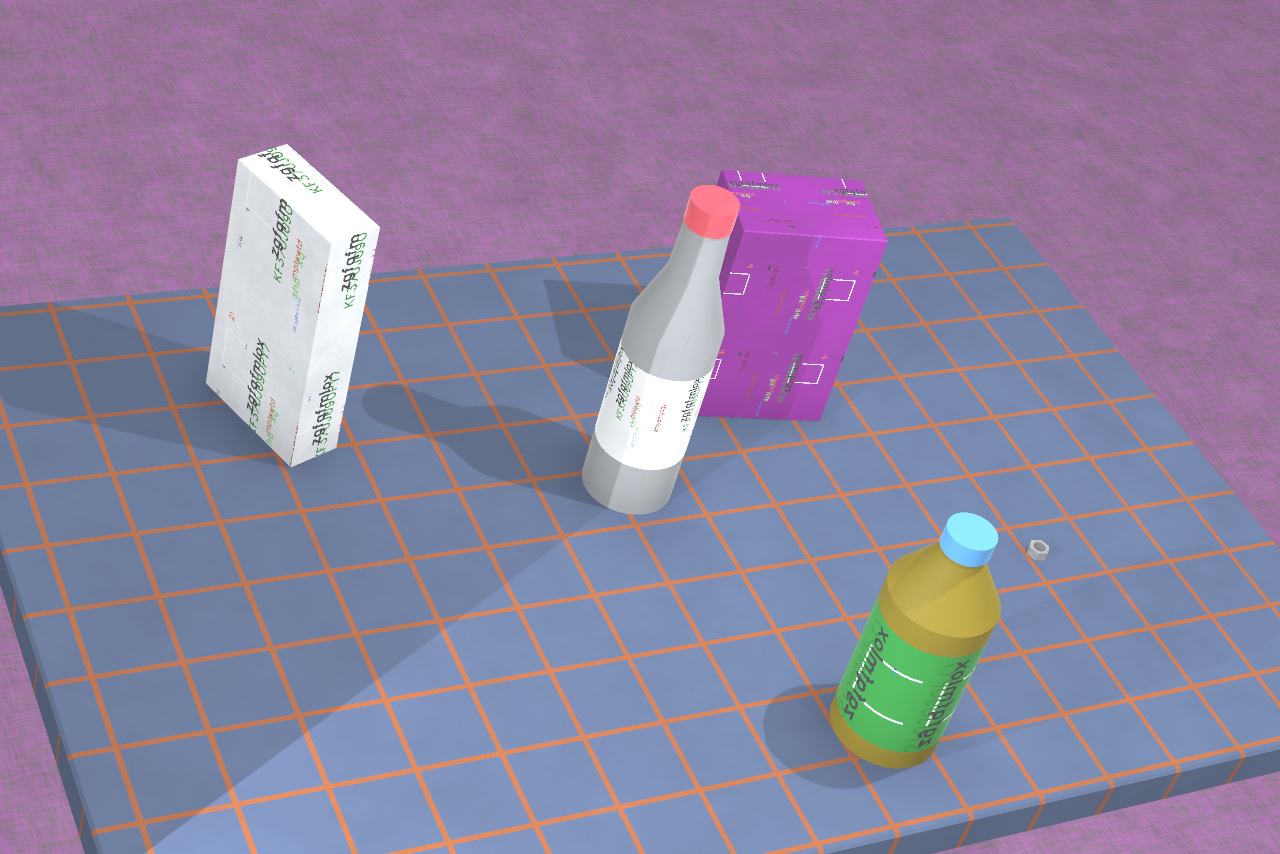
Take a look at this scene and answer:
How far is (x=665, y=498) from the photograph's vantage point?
1.48 meters

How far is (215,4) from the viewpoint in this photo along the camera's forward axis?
2915mm

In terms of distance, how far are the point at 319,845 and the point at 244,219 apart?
38.4 centimetres

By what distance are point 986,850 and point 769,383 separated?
2.559ft

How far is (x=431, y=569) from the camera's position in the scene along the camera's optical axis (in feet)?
4.56

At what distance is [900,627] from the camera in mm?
1293

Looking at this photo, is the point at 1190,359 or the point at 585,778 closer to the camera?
the point at 585,778

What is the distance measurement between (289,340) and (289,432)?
66 mm

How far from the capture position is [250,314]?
4.593ft

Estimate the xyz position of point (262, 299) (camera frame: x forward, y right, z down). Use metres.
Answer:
(1.385, -0.229, -0.077)

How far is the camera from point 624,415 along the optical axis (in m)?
1.42

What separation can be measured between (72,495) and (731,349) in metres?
0.44

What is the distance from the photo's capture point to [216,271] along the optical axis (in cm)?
252.2

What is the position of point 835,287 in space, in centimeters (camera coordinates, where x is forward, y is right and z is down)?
(150.0, 12.8, -9.2)

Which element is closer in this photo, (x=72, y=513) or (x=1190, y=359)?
(x=72, y=513)

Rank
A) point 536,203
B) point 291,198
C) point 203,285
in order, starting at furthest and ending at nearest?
point 536,203 → point 203,285 → point 291,198

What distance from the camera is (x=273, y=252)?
135.8 cm
